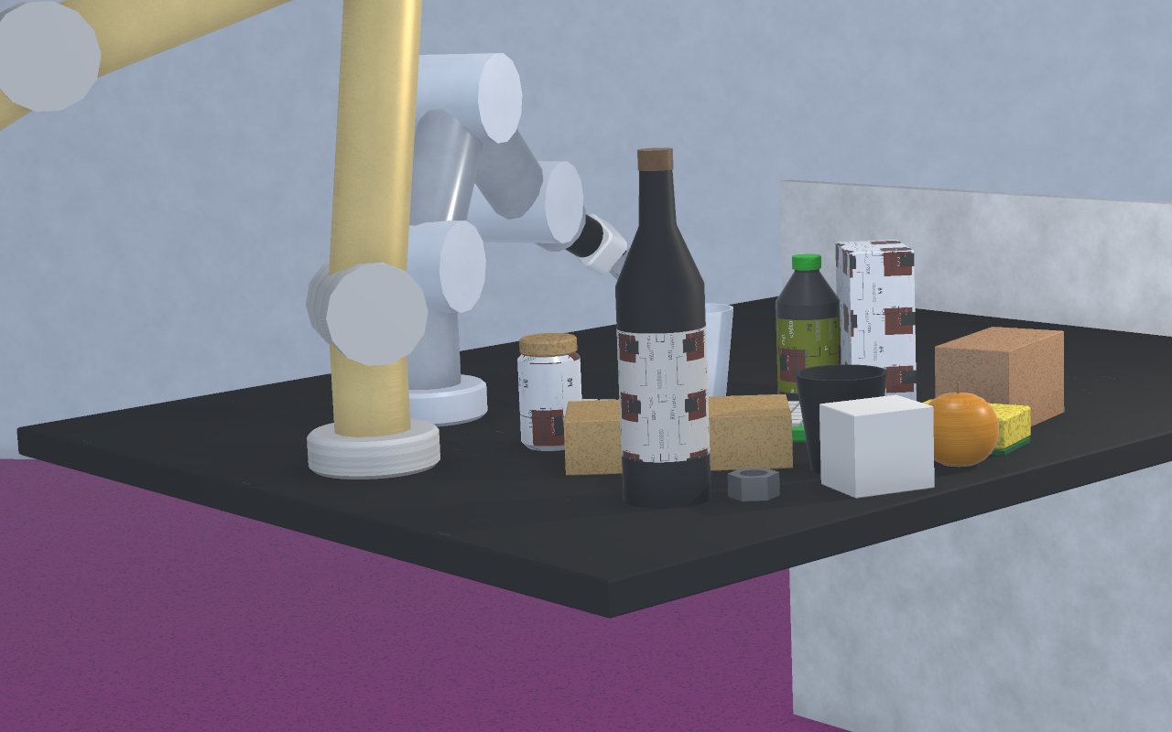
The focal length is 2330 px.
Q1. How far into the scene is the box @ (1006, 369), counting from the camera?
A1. ~2.19 m

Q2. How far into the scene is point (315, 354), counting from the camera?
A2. ~5.10 m

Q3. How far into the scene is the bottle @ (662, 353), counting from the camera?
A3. ~1.95 m

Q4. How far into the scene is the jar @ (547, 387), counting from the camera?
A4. ~2.21 m

